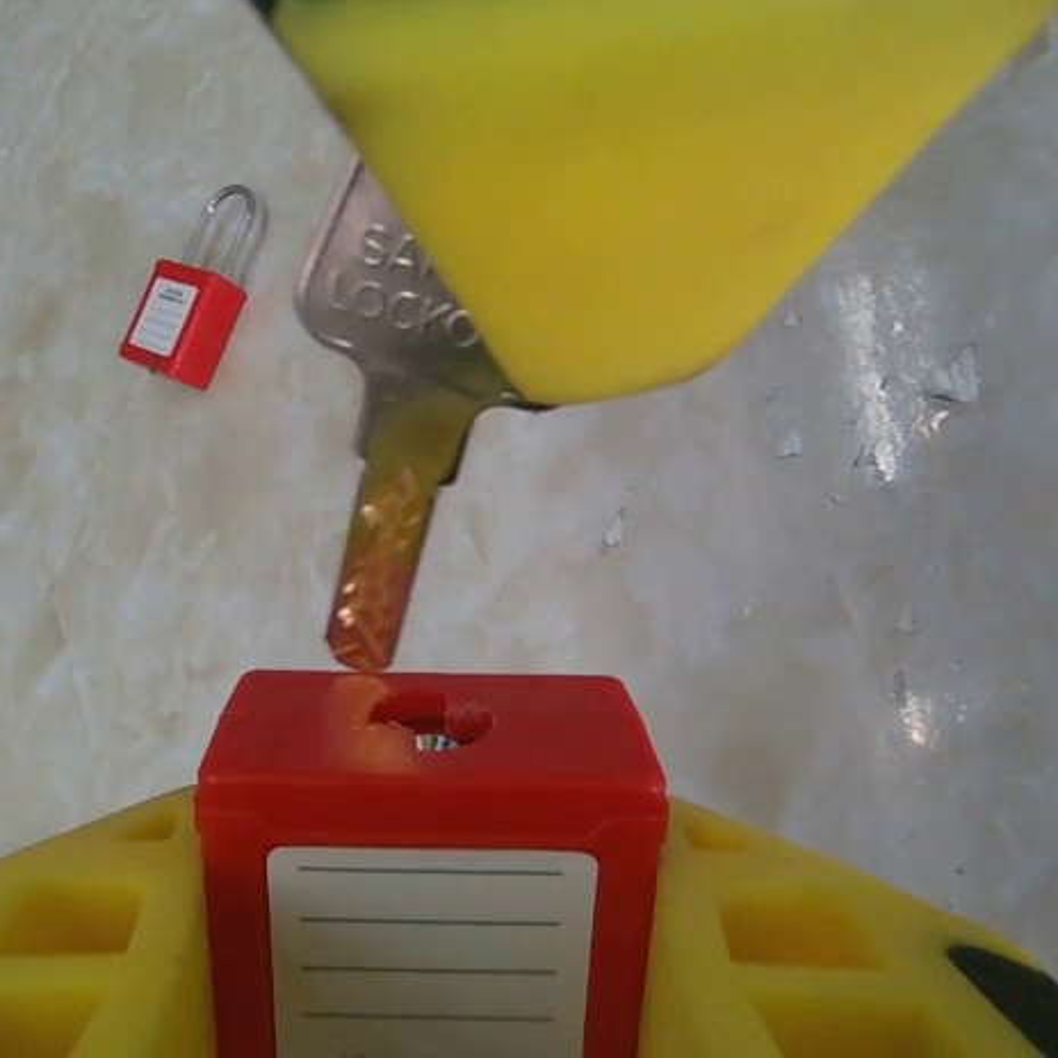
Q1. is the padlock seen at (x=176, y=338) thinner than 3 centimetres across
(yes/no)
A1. no

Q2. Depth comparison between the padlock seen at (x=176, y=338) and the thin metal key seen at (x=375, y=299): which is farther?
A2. padlock

